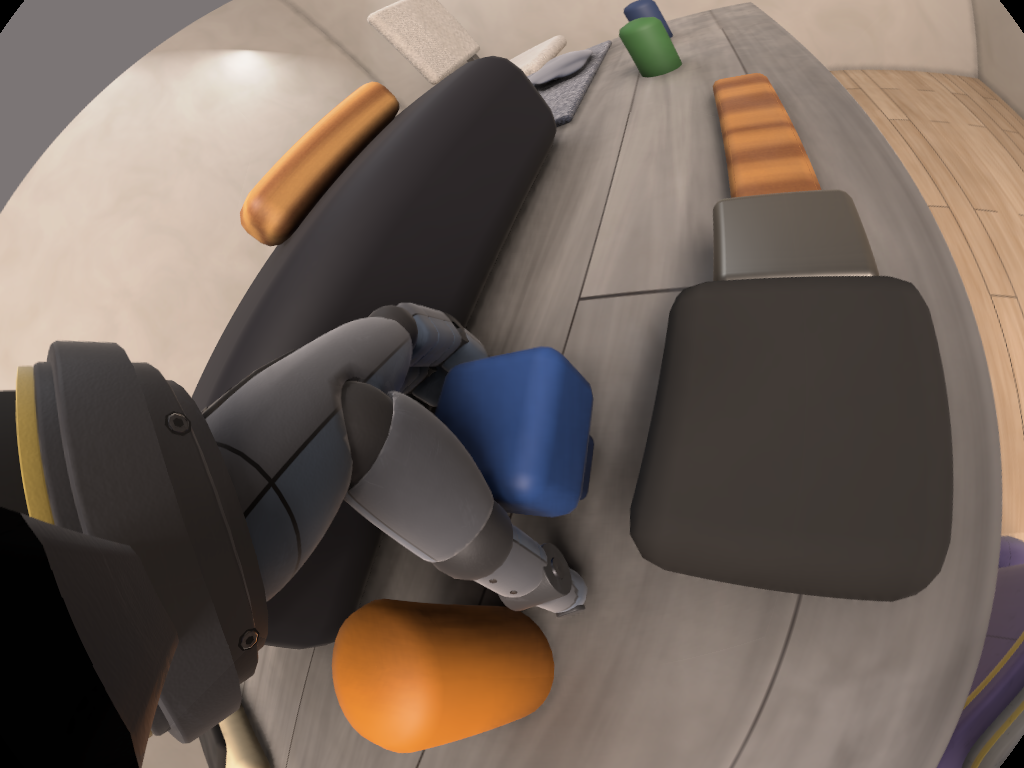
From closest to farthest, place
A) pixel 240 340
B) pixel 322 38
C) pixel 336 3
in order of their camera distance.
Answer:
pixel 240 340, pixel 336 3, pixel 322 38

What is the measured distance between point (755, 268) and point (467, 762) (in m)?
0.223

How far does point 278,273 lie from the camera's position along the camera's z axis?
157 mm

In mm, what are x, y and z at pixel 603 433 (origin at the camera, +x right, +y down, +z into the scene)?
(38, 20, 151)

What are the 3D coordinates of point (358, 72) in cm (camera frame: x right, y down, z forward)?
(-114.5, -232.4, 194.0)

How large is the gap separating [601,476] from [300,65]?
9.956ft

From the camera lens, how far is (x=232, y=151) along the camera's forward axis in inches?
56.45

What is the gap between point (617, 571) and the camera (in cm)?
11.9

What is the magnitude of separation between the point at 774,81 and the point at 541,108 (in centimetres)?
21.0

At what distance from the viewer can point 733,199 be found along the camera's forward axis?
0.114 metres

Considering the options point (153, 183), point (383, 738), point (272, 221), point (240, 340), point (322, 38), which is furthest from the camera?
point (322, 38)

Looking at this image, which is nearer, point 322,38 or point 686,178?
point 686,178

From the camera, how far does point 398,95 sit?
85.90 inches

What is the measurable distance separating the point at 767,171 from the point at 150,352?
2238mm

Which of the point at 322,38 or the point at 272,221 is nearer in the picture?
the point at 272,221

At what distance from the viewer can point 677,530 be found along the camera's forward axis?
7.6 cm

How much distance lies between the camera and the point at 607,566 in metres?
0.122

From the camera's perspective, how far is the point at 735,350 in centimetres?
8.5

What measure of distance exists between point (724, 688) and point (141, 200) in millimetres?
2471

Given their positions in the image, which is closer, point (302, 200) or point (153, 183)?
point (302, 200)

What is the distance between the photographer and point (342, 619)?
15.5 centimetres

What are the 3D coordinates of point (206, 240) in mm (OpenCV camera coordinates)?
(-1637, -769, 1429)

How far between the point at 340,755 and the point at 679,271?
13.50 inches
